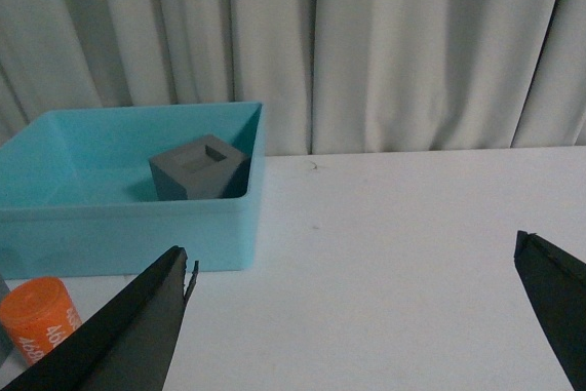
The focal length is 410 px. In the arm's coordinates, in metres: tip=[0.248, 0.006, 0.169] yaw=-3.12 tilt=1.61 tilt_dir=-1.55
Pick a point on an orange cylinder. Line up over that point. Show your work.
Orange cylinder: at (40, 317)
Where the gripper would land: below the image
Gap right in the image: about -0.211 m
Gap up in the image: about 0.136 m
Image right, in the arm's axes = (cos(yaw), sin(yaw)) = (cos(-3.12), sin(-3.12)) = (-1.000, -0.022)
Image up, in the arm's axes = (-sin(yaw), cos(yaw)) = (0.022, -1.000)
Move = gap right * image right + gap up * image up = -0.211 * (-1.000, -0.022) + 0.136 * (0.022, -1.000) = (0.214, -0.131) m
New position = tip + move = (0.248, 0.006) + (0.214, -0.131) = (0.462, -0.125) m
Distance to move = sqrt(0.214^2 + (-0.131)^2) = 0.251 m
Lined up to begin with (within 0.02 m)? 0.251 >= 0.02, so no
